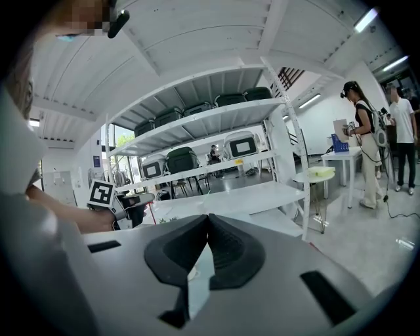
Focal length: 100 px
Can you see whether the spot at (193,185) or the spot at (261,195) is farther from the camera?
spot at (193,185)
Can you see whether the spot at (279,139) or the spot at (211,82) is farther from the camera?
spot at (279,139)
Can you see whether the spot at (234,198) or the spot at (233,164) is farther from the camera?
spot at (234,198)
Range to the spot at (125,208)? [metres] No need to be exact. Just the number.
0.22
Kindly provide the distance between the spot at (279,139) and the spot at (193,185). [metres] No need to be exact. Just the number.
3.21
